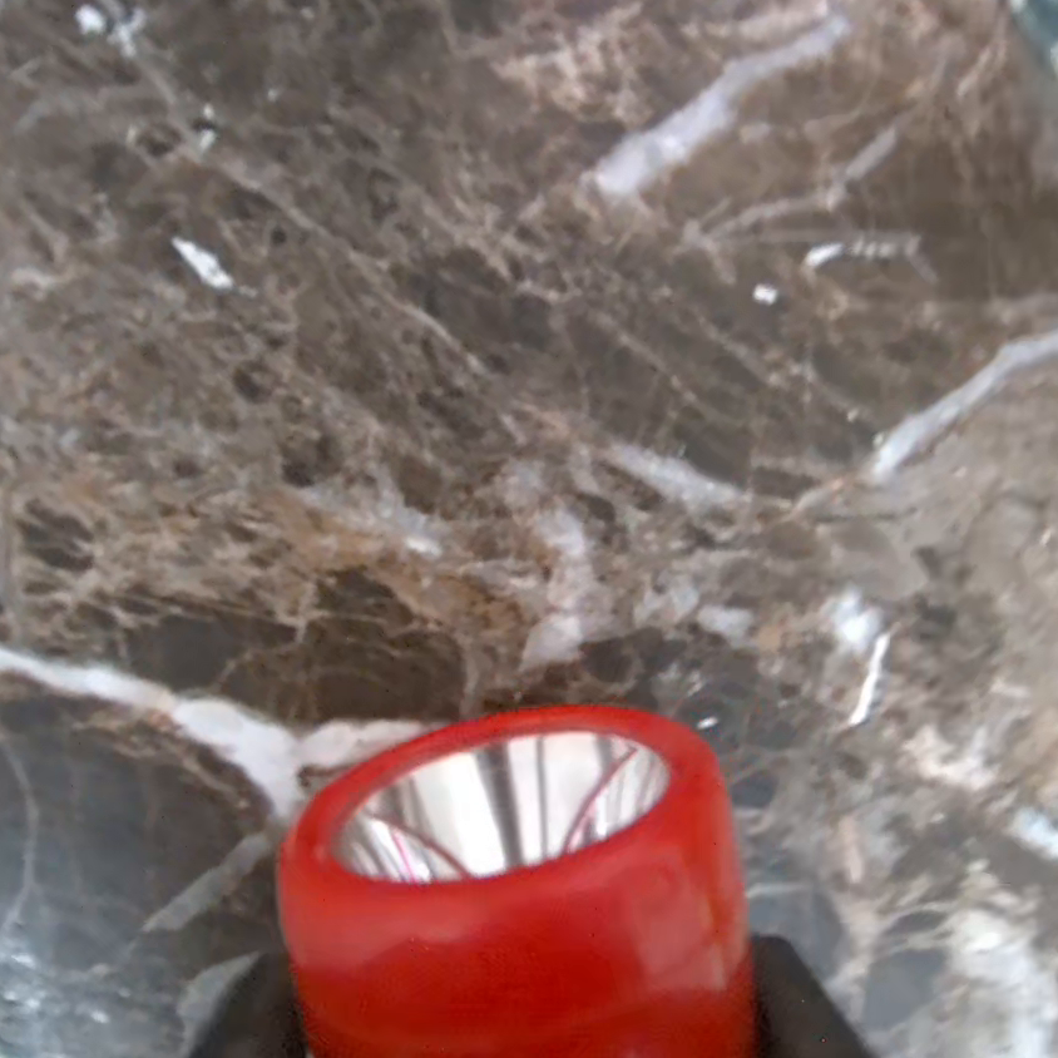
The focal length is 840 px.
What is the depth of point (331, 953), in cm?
7.2
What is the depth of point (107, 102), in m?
0.10
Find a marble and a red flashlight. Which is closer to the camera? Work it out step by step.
Marble: pixel (157, 278), depth ≈ 10.0 cm
Red flashlight: pixel (433, 900), depth ≈ 6.8 cm
Comparison: 6.8 < 10.0
Closer: red flashlight
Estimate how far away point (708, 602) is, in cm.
11.5
